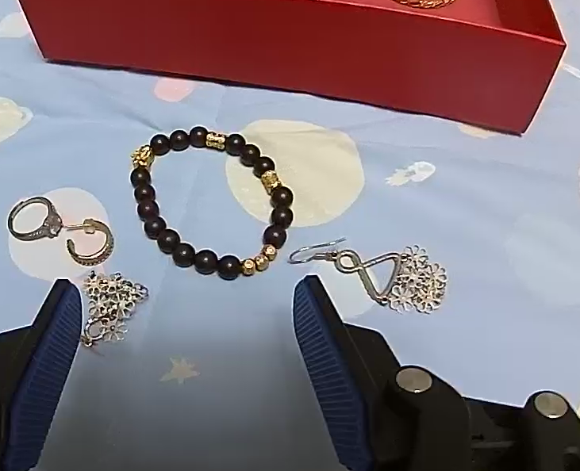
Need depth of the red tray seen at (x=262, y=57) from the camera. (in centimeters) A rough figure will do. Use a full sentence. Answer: In camera coordinates, the red tray seen at (x=262, y=57) has a depth of 19 centimetres.
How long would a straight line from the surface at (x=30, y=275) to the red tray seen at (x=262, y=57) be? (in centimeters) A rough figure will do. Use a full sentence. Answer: The red tray seen at (x=262, y=57) lies at a distance from the surface at (x=30, y=275) of about 13 centimetres.
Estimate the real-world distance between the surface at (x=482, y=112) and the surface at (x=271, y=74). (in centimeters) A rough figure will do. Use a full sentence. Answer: The distance of the surface at (x=482, y=112) from the surface at (x=271, y=74) is about 9 centimetres.
